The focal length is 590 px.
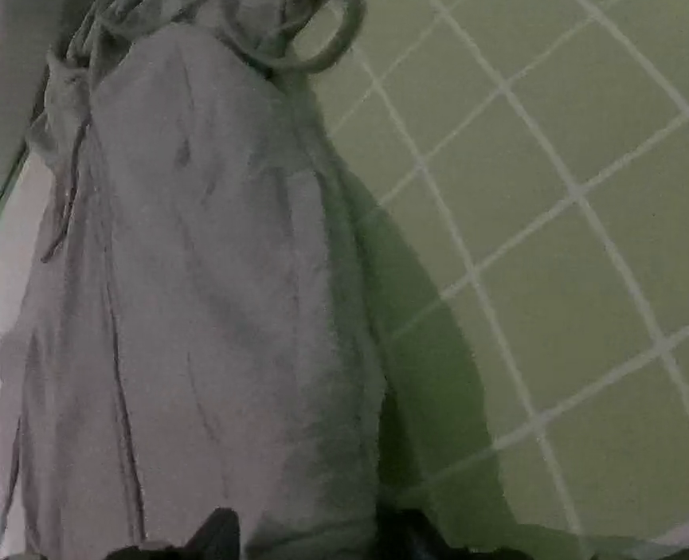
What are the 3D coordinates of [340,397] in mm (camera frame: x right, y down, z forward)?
(-1, 30, 149)

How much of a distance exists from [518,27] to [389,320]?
108 mm

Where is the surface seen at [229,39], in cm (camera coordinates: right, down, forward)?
(-5.6, -12.5, 28.3)

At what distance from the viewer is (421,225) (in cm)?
19.2

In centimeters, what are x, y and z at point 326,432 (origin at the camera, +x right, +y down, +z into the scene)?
(-0.4, 3.8, 14.4)

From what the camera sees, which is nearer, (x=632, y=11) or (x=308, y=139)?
(x=632, y=11)

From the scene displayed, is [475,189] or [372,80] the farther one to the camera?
[372,80]

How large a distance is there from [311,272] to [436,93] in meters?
0.080

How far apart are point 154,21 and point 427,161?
27.9cm

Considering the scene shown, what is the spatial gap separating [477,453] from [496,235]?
0.207ft

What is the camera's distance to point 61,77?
19.34 inches

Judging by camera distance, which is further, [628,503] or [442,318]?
[442,318]

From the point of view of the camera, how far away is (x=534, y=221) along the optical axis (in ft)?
0.529

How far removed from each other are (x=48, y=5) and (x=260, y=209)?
1.776 ft

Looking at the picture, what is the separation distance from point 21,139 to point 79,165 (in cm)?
35.9

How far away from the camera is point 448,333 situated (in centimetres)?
17.5

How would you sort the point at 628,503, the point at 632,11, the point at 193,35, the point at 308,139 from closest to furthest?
the point at 628,503 < the point at 632,11 < the point at 308,139 < the point at 193,35

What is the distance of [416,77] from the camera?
0.208m

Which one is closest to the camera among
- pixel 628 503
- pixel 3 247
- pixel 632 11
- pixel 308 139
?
pixel 628 503

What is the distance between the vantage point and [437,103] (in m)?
0.198

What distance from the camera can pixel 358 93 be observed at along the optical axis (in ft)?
0.751

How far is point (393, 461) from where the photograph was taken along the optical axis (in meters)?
0.180

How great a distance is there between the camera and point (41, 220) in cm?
52.5
